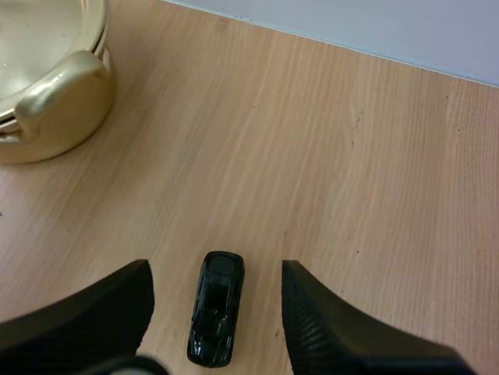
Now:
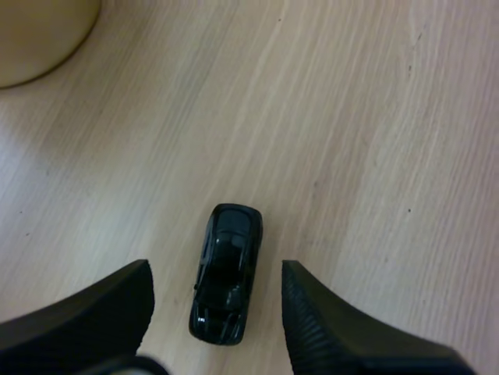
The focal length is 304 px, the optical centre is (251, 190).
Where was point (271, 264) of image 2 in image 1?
[252, 299]
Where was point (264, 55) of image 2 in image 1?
[242, 133]
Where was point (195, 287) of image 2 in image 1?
[192, 318]
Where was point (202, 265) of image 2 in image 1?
[197, 300]
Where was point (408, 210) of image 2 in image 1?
[357, 251]
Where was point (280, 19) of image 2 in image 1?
[254, 107]
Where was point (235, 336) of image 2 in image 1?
[225, 358]
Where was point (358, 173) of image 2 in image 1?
[317, 223]
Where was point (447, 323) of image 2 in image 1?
hidden
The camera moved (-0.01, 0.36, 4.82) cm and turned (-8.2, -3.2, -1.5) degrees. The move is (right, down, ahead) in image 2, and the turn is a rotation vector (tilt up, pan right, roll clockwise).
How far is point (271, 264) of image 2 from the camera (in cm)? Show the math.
In image 1: (252, 299)
Lens distortion: small
Without the rotation = (252, 299) rotated by (8.2, 3.2, 1.5) degrees = (266, 252)
Shift in y = 252 - 264 = -12 px
Pixels from centre = 252 - 190 = 62 px
Depth = (focal length * move down - pixels from centre * move ahead) / shift = (304 * 0.36 - 62 * 4.82) / (-12) = (109.44 - 298.84) / (-12) = -189.4 / (-12) = 15.8 cm
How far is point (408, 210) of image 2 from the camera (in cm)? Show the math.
In image 1: (357, 251)
Lens distortion: small
Without the rotation = (357, 251) rotated by (8.2, 3.2, 1.5) degrees = (373, 210)
Shift in x = 373 - 408 = -35 px
Pixels from centre = 373 - 251 = 122 px
Depth = (focal length * move right - pixels from centre * move ahead) / shift = (304 * (-0.01) - 122 * 4.82) / (-35) = (-3.04 - 588.04) / (-35) = -591.08 / (-35) = 16.9 cm
